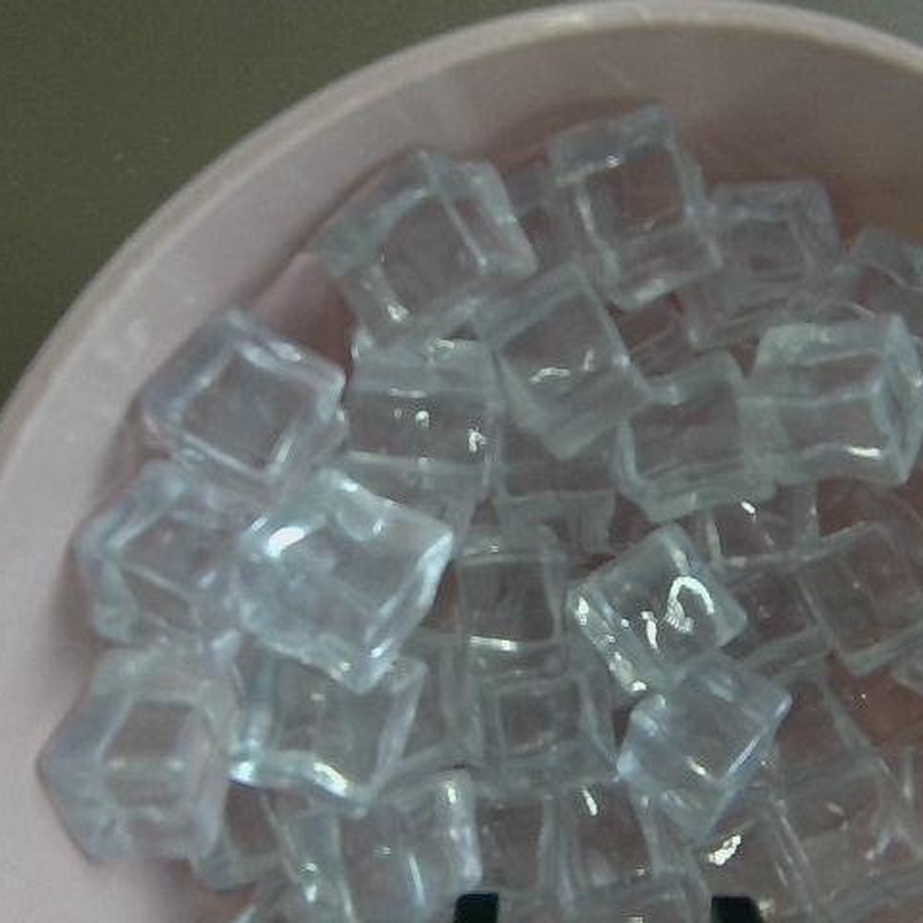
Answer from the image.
Input: 50 millimeters of clearance, enough for the ice at [133, 764]?
Output: yes
